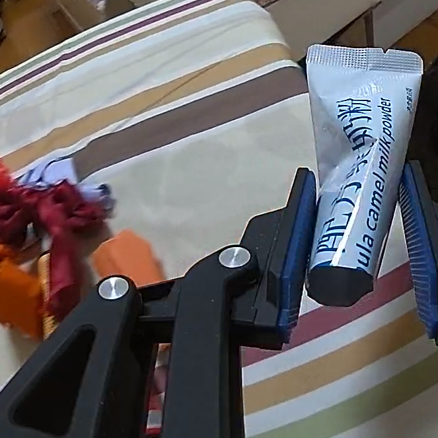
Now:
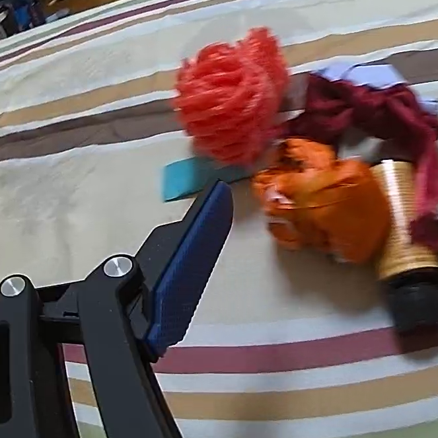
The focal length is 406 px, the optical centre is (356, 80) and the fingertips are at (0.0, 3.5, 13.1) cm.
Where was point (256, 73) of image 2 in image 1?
out of view
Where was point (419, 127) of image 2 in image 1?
[50, 223]
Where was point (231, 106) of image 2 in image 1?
out of view
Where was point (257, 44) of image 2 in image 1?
out of view
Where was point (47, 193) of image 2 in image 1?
out of view
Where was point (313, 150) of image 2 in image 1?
out of view
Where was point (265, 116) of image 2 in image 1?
out of view
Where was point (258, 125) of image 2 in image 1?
out of view
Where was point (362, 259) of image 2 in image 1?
[34, 335]
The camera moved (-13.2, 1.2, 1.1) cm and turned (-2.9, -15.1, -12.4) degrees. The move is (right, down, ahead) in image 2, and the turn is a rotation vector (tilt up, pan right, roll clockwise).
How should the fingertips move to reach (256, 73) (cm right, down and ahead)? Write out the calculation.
Match in image 1: out of view, so can't triangulate
Depth by eye ≈ 18.1 cm
Right of the camera = (x - centre x) * depth / focal length = (256 - 356) * 18.1 / 406 = -4.5 cm
Down from the camera = (y - centre y) * depth / focal length = (73 - 80) * 18.1 / 406 = -0.3 cm
Offset = (right, down, depth) - fingertips = (-4.5, -0.3, 18.1) - (0.0, 3.5, 13.1) = (-4.5, -3.8, 5.0) cm
Between the fingers? no
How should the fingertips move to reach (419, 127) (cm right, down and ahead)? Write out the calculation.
Match in image 1: (50, 223)
Lens distortion: too large to triangulate
Depth by eye ≈ 16.8 cm
Right of the camera = (x - centre x) * depth / focal length = (419 - 356) * 16.8 / 406 = 2.6 cm
Down from the camera = (y - centre y) * depth / focal length = (127 - 80) * 16.8 / 406 = 1.9 cm
Offset = (right, down, depth) - fingertips = (2.6, 1.9, 16.8) - (0.0, 3.5, 13.1) = (2.6, -1.6, 3.7) cm
Between the fingers? no
